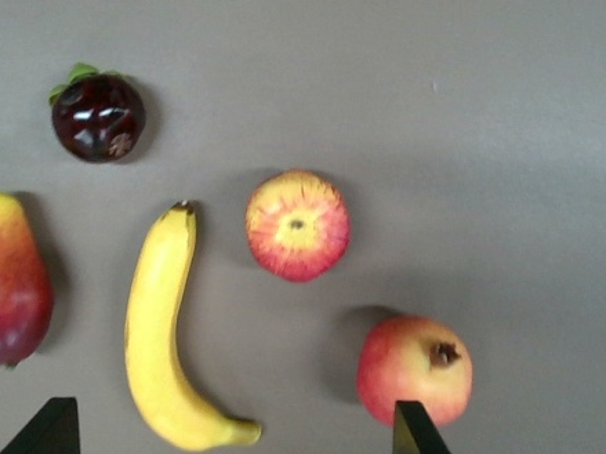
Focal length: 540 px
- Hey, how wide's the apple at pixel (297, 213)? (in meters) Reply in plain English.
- From the image, the width of the apple at pixel (297, 213) is estimated at 0.066 m.
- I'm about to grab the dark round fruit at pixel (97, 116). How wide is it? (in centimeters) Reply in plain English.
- The dark round fruit at pixel (97, 116) is approximately 5.9 cm in width.
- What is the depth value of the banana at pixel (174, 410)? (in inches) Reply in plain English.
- The estimated depth of the banana at pixel (174, 410) from the camera is 15.1 in.
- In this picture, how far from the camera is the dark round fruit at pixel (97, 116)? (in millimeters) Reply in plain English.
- The estimated depth of the dark round fruit at pixel (97, 116) from the camera is 342 mm.
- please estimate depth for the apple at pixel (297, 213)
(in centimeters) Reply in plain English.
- From the viewpoint of this photo, the apple at pixel (297, 213) is 33.4 cm away.
